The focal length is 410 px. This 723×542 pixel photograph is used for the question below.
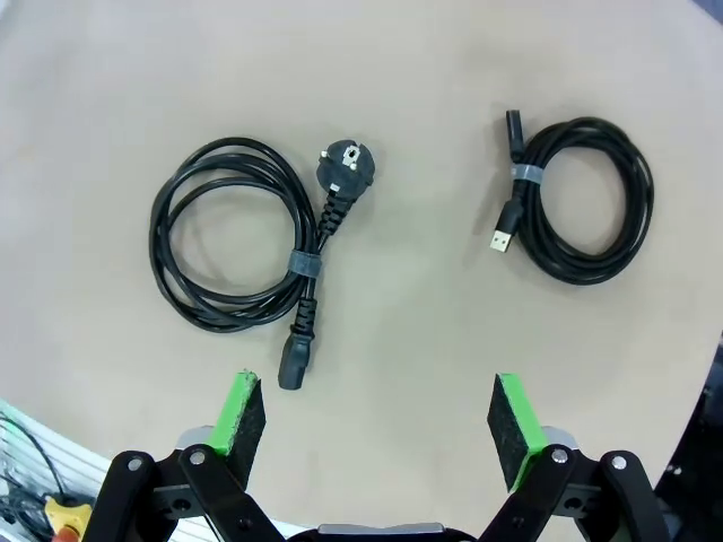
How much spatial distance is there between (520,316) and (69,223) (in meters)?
0.365

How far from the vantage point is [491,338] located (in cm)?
28.8

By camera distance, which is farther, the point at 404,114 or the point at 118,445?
the point at 118,445

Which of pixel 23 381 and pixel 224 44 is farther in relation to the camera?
pixel 23 381

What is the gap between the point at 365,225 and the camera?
0.276 meters

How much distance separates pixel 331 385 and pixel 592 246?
0.224 meters

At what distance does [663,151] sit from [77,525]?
0.854m

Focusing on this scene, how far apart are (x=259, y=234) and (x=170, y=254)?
0.215ft

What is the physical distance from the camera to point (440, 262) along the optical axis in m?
0.280

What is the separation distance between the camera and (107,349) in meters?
0.288

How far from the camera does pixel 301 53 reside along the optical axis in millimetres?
258

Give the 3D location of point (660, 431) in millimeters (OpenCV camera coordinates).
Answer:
(295, 149, 305)

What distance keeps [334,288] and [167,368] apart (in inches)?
5.80

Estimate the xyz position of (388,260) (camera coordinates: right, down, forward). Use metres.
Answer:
(0.019, -0.014, 0.279)

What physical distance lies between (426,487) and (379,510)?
4.6 centimetres

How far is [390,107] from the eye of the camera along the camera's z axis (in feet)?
0.868

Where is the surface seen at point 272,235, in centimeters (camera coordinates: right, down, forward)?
(-6.1, -3.1, 27.6)

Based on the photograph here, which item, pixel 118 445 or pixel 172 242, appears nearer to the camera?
pixel 172 242

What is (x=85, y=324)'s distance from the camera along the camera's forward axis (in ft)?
0.936

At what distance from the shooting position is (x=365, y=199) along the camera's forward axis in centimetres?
27.3

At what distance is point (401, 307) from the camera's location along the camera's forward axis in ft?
0.932
